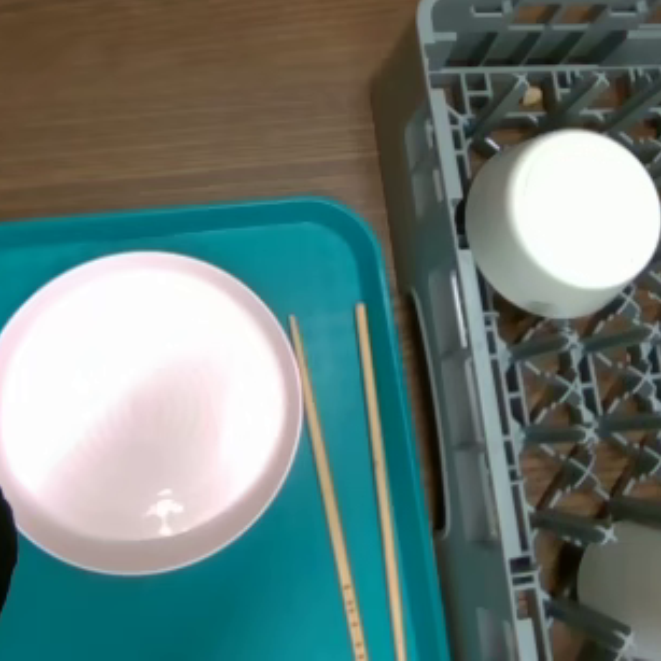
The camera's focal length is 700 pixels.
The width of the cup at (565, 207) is 114mm.
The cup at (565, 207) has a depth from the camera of 402mm.
